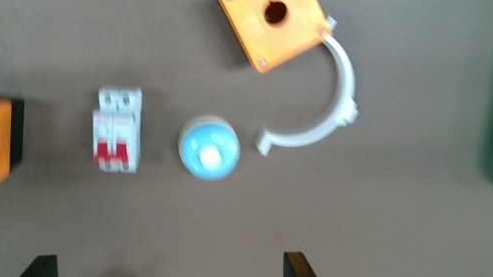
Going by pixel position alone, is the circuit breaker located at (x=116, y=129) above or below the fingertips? above
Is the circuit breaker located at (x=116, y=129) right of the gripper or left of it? left
